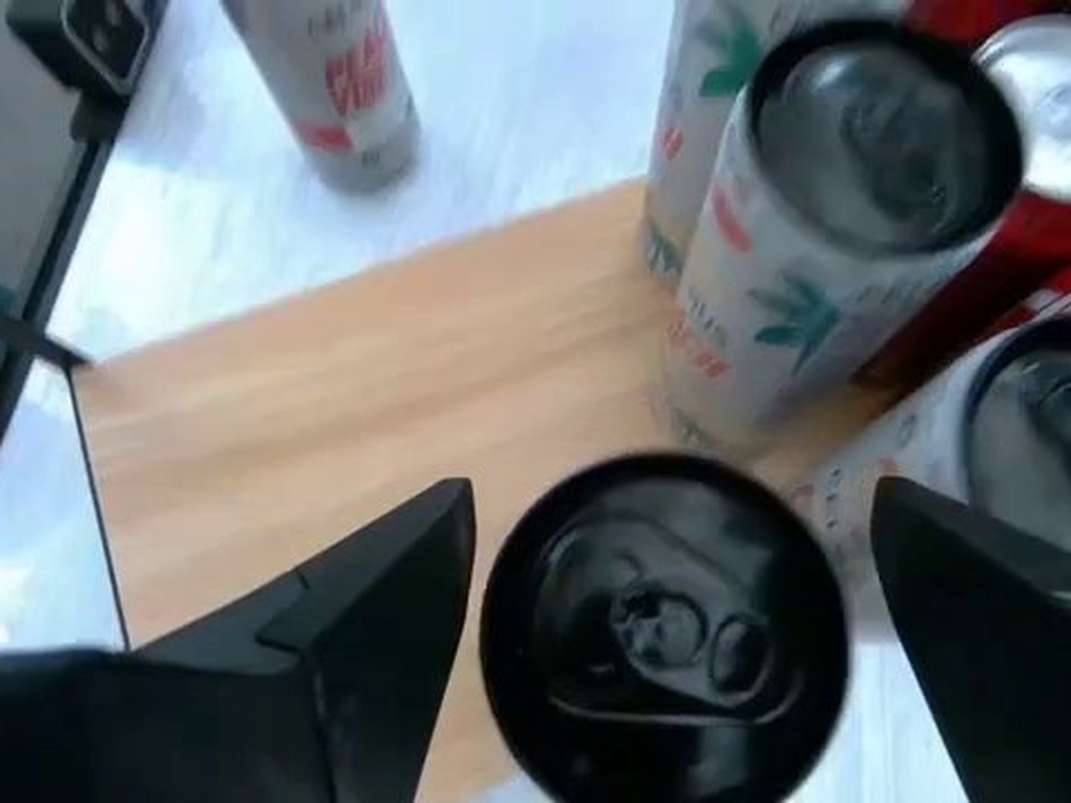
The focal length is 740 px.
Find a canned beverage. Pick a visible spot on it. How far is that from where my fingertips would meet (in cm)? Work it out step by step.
Where the fingertips would meet: at (676, 526), depth ≈ 10.9 cm
Canned beverage: at (315, 41), depth ≈ 26.7 cm
Ahead = object depth - fingertip depth = 26.7 - 10.9 = 15.8 cm
Right of the fingertips ≈ -11.7 cm
Down from the fingertips ≈ -15.1 cm
Total distance = √(ahead² + right² + down²) = √(15.8² + (-11.7)² + (-15.1)²) = 24.8 cm
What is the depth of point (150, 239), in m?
0.345
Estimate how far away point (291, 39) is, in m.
0.264
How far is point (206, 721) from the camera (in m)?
0.045
